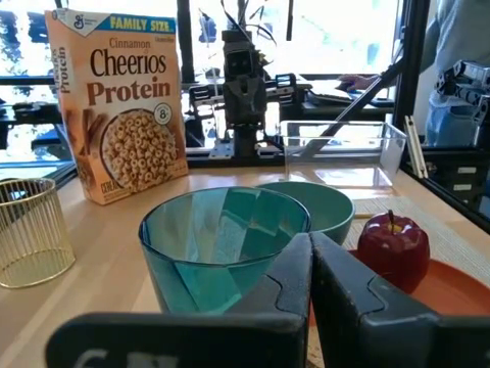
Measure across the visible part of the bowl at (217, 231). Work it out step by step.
Real size ≈ 8.4 cm
Edges: (149, 270), (310, 220)
Apparent size = √((310 − 149)² + (270 − 220)²) = 169 px
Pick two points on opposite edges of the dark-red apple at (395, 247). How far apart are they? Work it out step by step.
Real size ≈ 6.9 cm
Edges: (365, 226), (427, 270)
Apparent size = √((427 − 365)² + (270 − 226)²) = 76 px
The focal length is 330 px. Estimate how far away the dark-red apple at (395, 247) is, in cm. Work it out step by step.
Distance from the camera = focal length × real size / apparent size = 330 × 6.9 / 76 = 30.0 cm
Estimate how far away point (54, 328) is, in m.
0.314
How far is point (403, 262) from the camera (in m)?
0.299
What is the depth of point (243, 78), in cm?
55.8
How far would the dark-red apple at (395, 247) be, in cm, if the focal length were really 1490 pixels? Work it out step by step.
Distance from the camera = focal length × real size / apparent size = 1490 × 6.9 / 76 = 135.3 cm
